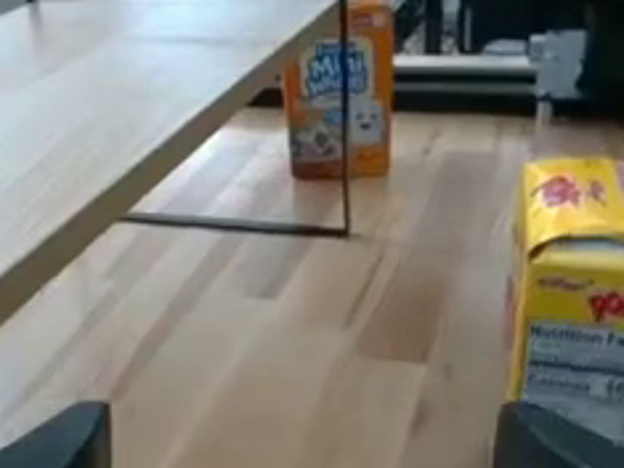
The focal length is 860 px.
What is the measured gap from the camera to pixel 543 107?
720 millimetres

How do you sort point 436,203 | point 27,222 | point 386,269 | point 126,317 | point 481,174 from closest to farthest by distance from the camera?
point 27,222
point 126,317
point 386,269
point 436,203
point 481,174

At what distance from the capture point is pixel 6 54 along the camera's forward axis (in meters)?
0.411

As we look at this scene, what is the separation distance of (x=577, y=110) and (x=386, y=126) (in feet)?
0.627

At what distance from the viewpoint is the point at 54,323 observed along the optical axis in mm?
469

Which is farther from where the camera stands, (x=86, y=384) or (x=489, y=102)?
(x=489, y=102)

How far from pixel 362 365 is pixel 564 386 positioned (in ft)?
0.531

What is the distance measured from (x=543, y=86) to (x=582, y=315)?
0.504 metres

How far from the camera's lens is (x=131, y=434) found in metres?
0.377

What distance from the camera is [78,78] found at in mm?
364

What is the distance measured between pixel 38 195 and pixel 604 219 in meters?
0.167

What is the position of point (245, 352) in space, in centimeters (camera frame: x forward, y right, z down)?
(43.5, -3.4, 6.1)

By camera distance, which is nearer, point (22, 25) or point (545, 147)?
point (22, 25)

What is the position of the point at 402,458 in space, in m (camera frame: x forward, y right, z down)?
(0.356, 0.037, 0.093)

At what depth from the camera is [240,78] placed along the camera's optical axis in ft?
1.159

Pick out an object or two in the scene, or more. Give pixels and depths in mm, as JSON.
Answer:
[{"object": "yellow box", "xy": [590, 315], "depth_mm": 257}]

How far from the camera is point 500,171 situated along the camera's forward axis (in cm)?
63.1

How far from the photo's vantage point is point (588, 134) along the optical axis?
0.691 meters
